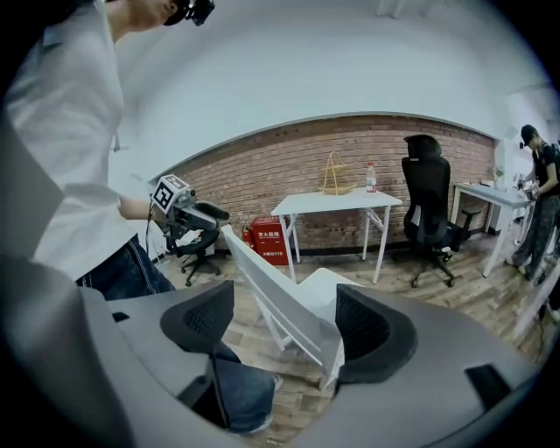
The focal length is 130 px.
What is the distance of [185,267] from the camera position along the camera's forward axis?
1.584 metres

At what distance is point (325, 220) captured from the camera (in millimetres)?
1372

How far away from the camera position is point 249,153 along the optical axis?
130.7 cm

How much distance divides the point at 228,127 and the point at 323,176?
106.7 centimetres

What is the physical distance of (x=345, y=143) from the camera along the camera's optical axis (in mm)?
1066

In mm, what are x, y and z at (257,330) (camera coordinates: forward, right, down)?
(794, -174, 803)

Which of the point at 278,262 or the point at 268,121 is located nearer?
the point at 268,121

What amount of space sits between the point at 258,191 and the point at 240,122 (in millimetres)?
734

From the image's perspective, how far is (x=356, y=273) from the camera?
113.6 centimetres

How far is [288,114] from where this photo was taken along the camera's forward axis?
0.977 meters

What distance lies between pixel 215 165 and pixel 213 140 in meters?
0.317

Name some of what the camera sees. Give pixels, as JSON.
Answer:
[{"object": "backrest", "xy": [302, 317]}]

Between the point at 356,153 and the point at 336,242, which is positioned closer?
the point at 356,153

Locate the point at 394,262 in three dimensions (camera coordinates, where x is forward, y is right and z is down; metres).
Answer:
(1.107, 1.174, 0.440)

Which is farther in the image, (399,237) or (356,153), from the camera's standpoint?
(399,237)

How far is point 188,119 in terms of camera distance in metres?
1.156

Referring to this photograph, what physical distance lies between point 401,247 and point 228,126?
231.3 cm

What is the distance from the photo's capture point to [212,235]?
4.936 ft
